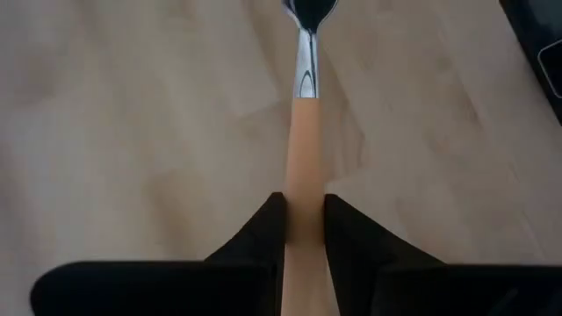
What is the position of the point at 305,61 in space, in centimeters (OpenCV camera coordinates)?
(0.8, -3.4, 9.6)

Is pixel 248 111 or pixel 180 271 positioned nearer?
pixel 180 271

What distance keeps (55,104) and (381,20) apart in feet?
0.93

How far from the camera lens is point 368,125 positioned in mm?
228

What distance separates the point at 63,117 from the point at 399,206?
289 mm

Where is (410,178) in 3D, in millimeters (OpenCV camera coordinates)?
(101, 14, 225)

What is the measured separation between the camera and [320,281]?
0.10 m

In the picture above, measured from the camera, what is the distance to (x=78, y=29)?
0.24 metres

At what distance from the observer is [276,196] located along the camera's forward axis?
0.337ft

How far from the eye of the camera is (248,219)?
0.23 meters

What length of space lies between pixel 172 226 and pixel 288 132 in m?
0.12

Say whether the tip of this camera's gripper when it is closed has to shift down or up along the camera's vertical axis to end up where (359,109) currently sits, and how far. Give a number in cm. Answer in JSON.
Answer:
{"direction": "up", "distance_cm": 6.0}

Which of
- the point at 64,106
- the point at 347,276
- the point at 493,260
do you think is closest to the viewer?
the point at 347,276

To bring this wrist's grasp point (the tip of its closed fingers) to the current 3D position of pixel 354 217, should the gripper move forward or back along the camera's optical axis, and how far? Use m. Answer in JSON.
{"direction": "back", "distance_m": 0.026}

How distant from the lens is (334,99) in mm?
230

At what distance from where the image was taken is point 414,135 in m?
0.23

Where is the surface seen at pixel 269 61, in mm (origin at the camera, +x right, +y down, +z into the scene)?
(-11, -82, 234)

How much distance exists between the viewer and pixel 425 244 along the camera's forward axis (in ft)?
0.73

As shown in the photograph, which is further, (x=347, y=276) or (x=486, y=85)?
(x=486, y=85)

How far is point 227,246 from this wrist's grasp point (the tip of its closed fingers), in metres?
0.05

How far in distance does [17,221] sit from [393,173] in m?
0.31

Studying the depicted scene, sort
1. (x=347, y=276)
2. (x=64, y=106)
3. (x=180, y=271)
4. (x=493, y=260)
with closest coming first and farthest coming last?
(x=180, y=271)
(x=347, y=276)
(x=493, y=260)
(x=64, y=106)

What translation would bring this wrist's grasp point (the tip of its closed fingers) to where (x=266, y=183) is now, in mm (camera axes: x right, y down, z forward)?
(-23, -1, 119)

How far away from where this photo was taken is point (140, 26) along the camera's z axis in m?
0.24

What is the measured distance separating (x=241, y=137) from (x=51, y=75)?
175 mm

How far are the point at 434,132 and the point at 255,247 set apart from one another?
0.21 meters
